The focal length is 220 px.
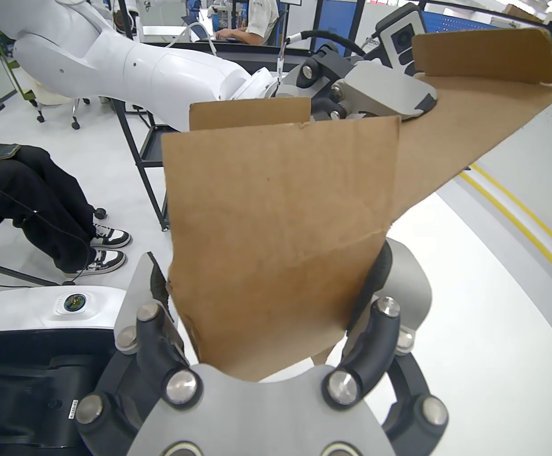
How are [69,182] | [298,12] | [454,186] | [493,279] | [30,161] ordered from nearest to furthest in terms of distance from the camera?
[493,279] < [30,161] < [69,182] < [454,186] < [298,12]

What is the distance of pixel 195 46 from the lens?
899mm

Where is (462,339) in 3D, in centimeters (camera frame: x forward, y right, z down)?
(31.1, 27.3, 16.4)

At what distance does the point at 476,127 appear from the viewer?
81 millimetres

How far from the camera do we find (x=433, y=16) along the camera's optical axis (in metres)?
1.843

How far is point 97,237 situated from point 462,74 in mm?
1172

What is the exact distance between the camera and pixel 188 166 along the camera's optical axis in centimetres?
5.9

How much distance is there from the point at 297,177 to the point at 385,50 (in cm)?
19.0

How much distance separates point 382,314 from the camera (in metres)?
0.075

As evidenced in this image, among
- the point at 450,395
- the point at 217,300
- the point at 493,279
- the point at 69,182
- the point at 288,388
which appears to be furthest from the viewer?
the point at 69,182

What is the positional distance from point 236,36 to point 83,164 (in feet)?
4.332

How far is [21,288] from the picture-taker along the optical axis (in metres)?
0.504

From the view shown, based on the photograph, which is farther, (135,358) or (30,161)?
(30,161)

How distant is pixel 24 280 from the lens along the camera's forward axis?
0.681 meters

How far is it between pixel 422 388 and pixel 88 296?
0.672 m

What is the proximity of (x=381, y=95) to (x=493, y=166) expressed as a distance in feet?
7.928

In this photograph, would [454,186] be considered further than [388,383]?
Yes

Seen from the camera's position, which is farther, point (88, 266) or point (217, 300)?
point (88, 266)

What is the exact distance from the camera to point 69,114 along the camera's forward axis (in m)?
1.727

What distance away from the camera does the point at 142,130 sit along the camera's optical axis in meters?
1.683

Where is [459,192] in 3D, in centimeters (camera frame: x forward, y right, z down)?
(170.0, 145.2, -27.6)

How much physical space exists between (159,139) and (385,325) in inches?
44.43

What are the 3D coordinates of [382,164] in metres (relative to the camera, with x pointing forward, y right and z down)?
(0.081, 0.039, -0.023)
